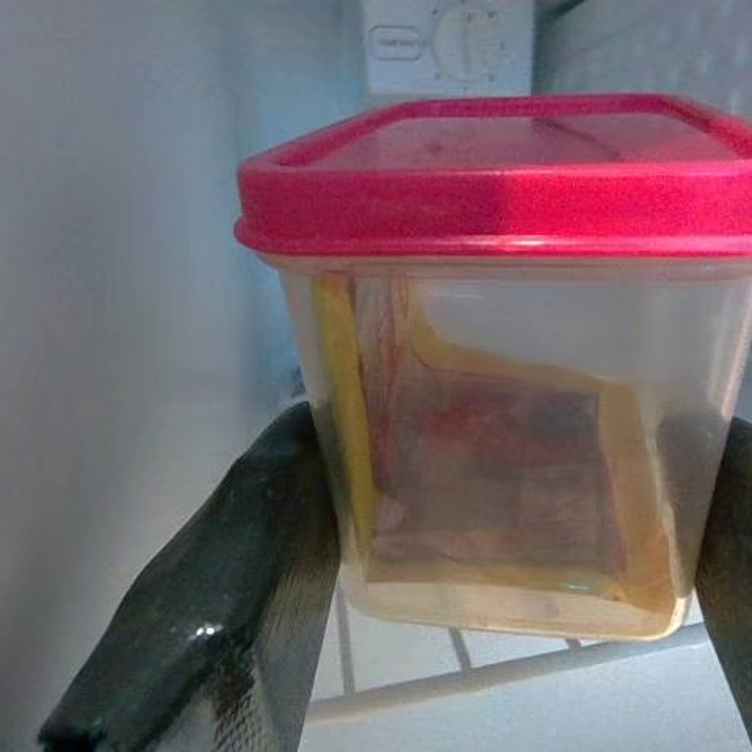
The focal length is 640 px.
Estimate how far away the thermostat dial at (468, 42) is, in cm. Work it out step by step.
Physical size: about 3.8 cm
Edge pixels: (433, 42), (503, 42)
Size in the image = 503 - 433 = 70 px
Distance = focal length * physical size / size in the image = 640 * 3.8 / 70 = 34.7 cm
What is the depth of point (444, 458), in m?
0.085
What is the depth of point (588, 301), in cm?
6.7
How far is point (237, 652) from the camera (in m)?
0.058
